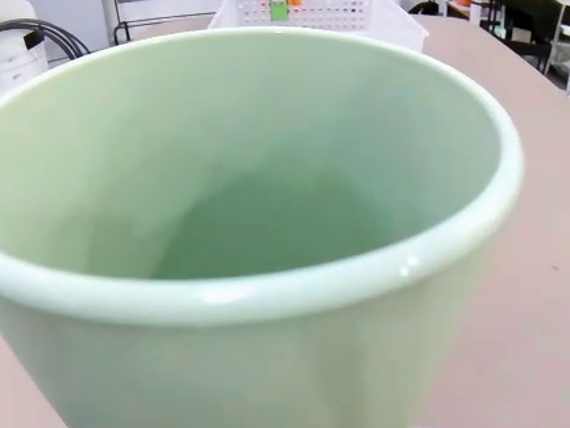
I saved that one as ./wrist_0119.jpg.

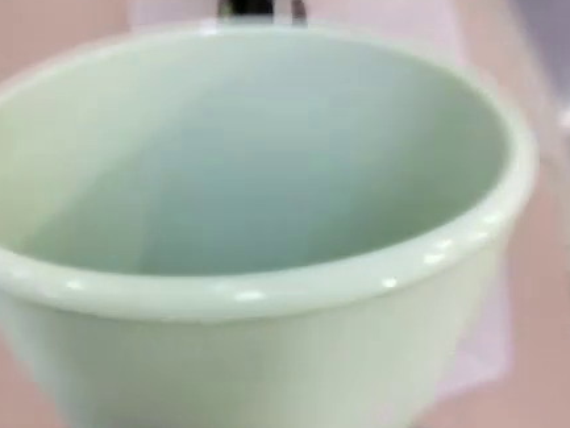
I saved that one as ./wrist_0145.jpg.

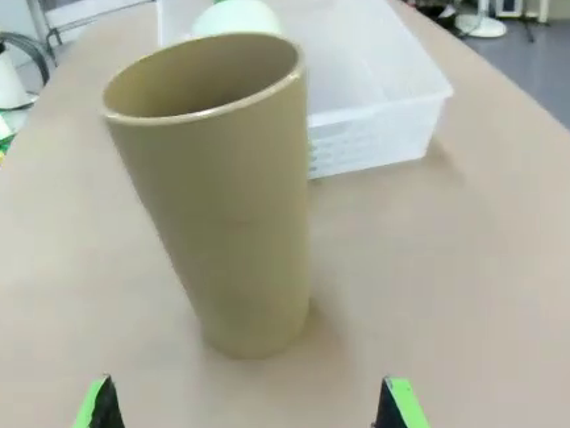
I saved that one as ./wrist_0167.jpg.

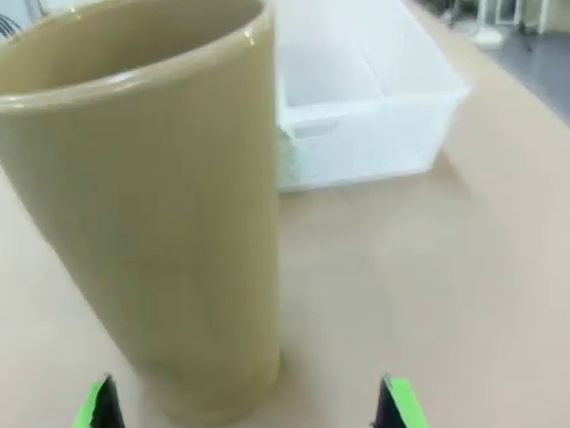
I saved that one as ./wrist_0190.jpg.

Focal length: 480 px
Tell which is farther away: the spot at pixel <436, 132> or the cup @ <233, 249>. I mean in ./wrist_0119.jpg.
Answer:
cup @ <233, 249>
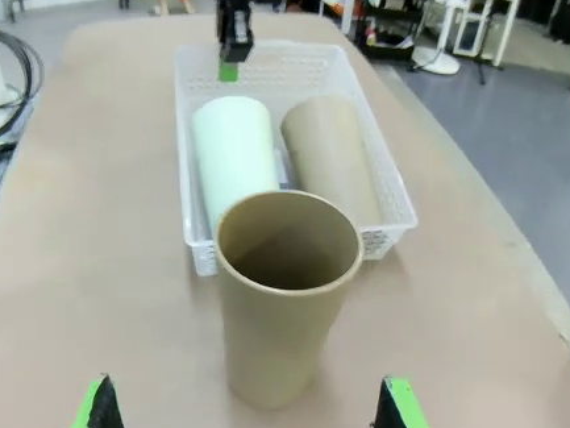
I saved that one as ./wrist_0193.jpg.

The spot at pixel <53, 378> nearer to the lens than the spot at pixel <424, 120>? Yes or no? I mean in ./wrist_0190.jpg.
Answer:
Yes.
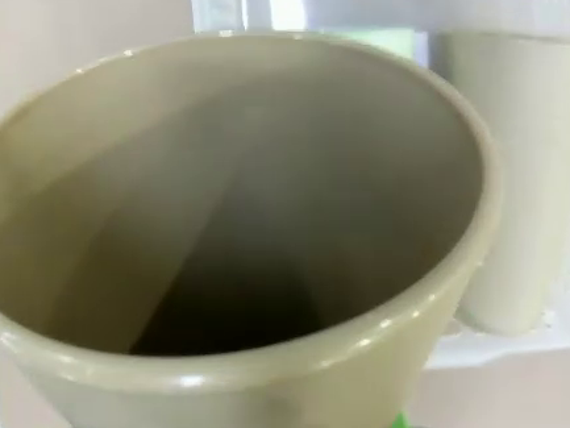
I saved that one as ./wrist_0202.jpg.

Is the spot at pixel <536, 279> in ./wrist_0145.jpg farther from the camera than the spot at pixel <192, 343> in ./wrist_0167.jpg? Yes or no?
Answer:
Yes.
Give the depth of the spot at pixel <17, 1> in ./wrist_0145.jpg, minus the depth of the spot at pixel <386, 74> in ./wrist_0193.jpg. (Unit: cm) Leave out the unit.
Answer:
-249.8
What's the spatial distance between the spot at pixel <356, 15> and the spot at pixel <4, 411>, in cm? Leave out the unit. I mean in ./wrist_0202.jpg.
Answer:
42.9
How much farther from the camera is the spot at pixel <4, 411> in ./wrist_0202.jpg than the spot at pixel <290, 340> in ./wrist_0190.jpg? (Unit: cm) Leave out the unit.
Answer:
12.3
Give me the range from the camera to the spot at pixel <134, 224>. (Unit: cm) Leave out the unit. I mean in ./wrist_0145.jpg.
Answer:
11.4
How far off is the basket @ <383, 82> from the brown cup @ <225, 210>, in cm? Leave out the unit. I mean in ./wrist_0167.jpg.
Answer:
31.8
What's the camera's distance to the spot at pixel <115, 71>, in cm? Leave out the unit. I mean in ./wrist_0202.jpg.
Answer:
10.4
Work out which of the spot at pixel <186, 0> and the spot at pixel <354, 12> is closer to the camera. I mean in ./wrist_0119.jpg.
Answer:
spot at pixel <354, 12>
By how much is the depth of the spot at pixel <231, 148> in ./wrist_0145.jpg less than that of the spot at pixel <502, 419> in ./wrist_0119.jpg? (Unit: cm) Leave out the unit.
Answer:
7.1
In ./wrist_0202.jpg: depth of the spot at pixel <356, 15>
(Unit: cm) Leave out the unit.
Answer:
29.4
